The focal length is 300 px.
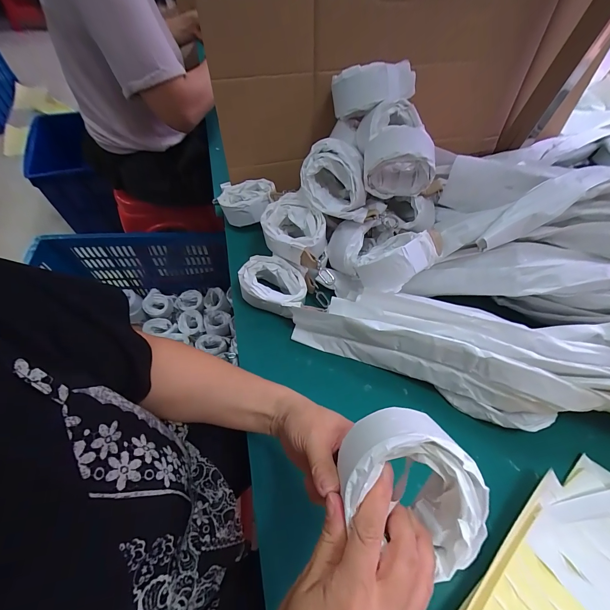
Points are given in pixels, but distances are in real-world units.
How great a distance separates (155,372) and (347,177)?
13.98 inches

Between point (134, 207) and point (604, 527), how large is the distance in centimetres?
123.3

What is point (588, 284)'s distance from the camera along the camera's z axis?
405mm

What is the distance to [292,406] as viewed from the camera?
0.302 meters

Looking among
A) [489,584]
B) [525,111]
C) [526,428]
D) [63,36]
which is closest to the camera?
[489,584]

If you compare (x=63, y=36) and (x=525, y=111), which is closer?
(x=525, y=111)

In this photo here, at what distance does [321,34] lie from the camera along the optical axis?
42.9cm

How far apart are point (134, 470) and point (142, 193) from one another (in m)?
0.904

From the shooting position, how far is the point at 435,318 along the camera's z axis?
15.45 inches

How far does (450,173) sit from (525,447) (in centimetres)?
41.3

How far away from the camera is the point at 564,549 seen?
347 millimetres

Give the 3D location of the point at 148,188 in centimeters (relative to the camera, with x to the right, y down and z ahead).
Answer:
(-46.1, -34.2, 89.6)

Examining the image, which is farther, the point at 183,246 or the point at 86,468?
the point at 183,246

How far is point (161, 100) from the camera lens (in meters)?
0.610

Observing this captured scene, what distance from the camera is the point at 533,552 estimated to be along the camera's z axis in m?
0.346

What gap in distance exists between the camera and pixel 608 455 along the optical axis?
1.327 feet

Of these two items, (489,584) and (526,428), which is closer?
(489,584)

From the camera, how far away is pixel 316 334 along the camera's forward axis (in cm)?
45.4

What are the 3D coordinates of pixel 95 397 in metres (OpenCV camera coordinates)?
(-0.143, 0.063, 0.208)

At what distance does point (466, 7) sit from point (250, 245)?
0.571 m

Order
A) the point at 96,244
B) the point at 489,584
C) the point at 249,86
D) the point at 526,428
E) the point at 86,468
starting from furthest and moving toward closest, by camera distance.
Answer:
the point at 96,244, the point at 249,86, the point at 526,428, the point at 489,584, the point at 86,468

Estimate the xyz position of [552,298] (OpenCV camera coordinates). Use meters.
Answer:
(0.370, -0.010, 0.456)

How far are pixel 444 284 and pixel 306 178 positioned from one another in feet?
0.839
